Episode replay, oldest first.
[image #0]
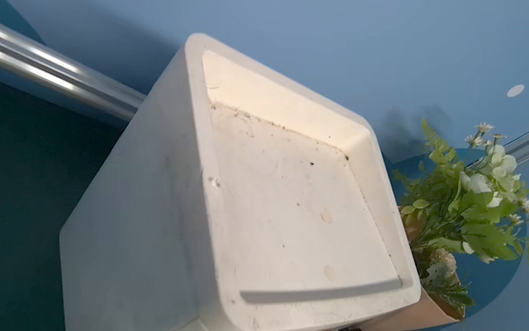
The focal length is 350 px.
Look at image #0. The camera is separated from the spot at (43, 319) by 0.32 m.
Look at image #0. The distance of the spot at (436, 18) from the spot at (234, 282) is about 0.48 m.
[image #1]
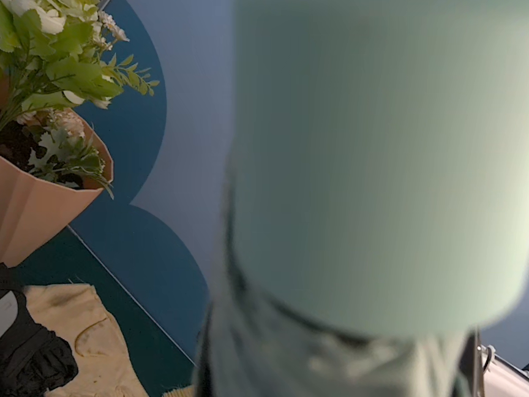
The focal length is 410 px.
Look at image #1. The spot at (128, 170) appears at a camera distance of 0.74 m.
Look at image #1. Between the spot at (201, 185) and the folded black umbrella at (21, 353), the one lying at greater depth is the spot at (201, 185).
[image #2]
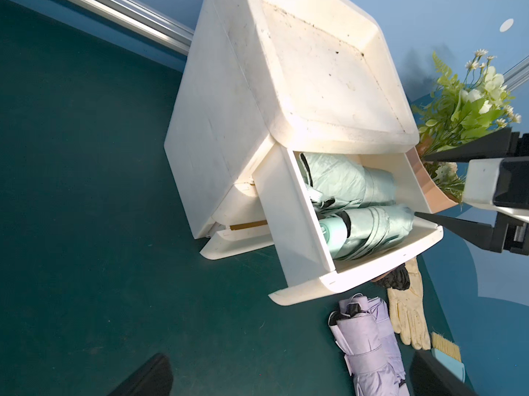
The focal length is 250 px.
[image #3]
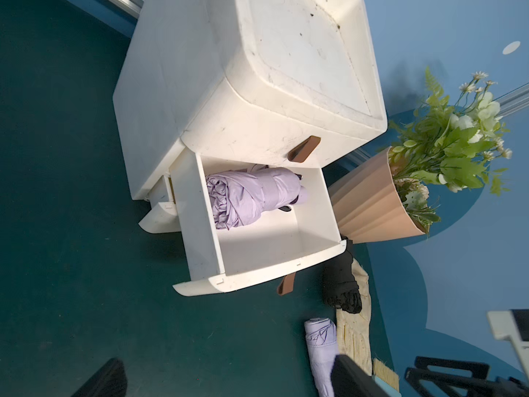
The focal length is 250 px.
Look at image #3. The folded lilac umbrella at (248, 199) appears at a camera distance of 0.28 m.
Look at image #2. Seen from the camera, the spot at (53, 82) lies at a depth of 0.38 m.
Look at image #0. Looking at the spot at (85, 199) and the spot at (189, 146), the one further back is the spot at (85, 199).
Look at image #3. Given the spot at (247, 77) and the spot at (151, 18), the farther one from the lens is the spot at (151, 18).
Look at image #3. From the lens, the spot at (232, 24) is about 0.17 m away.
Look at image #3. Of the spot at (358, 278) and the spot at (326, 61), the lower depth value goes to the spot at (326, 61).
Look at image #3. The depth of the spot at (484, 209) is 0.65 m.
